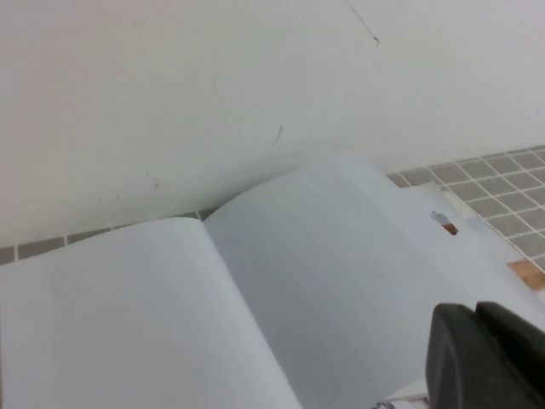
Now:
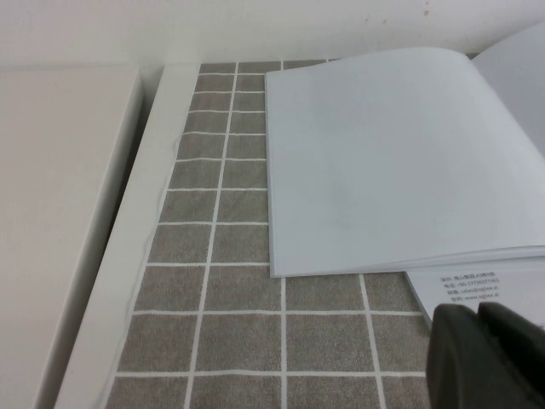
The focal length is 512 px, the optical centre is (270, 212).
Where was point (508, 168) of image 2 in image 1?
[235, 360]
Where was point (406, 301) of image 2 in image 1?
out of view
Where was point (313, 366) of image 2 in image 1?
out of view
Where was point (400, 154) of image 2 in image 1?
[141, 361]
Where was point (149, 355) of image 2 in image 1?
out of view
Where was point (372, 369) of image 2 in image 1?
out of view
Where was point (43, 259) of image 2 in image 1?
out of view
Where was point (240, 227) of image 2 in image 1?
out of view
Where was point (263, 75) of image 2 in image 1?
out of view
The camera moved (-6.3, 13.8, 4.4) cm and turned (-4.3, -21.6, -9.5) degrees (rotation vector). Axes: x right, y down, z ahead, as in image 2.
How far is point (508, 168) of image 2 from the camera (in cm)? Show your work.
Same point in image 1: (235, 360)
Lens distortion: small
Corrected for the turn = (235, 360) rotated by (4.3, 21.6, 9.5) degrees = (409, 332)
Parallax in y = 332 - 168 = 164 px
Pixels from centre = 332 - 212 = 120 px
Depth = (focal length * move down - pixels from centre * move ahead) / parallax = (512 * 13.8 - 120 * 4.4) / 164 = (7065.6 - 528) / 164 = 6537.6 / 164 = 39.9 cm
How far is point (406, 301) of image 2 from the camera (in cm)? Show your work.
Same point in image 1: out of view, so can't triangulate
Depth ≈ 32.3 cm
